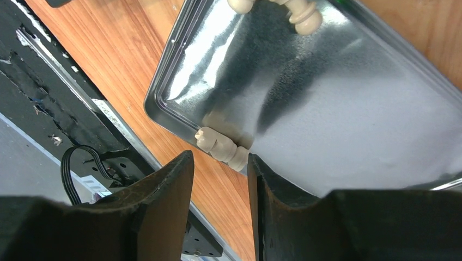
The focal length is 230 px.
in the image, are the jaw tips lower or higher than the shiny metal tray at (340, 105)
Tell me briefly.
In the image, the jaw tips appear lower than the shiny metal tray at (340, 105).
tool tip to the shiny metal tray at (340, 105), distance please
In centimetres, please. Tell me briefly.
Something like 7.7 cm.
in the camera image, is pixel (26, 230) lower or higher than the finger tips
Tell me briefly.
Pixel (26, 230) is lower in the camera image.
